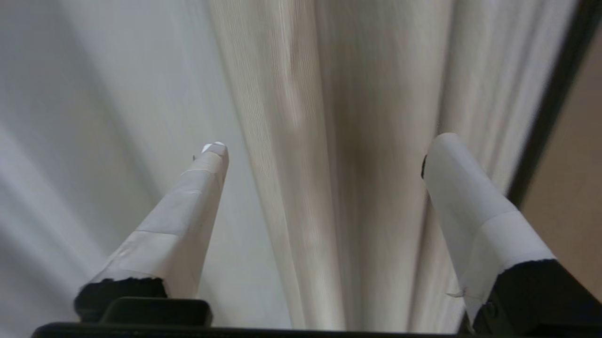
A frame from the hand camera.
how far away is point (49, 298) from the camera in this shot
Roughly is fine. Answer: 41 cm
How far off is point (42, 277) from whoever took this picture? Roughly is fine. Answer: 39 cm
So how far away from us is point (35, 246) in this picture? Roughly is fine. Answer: 36 cm
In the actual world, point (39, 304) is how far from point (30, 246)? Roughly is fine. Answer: 10 cm
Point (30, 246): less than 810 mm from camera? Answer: Yes
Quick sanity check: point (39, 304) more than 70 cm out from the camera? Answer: No
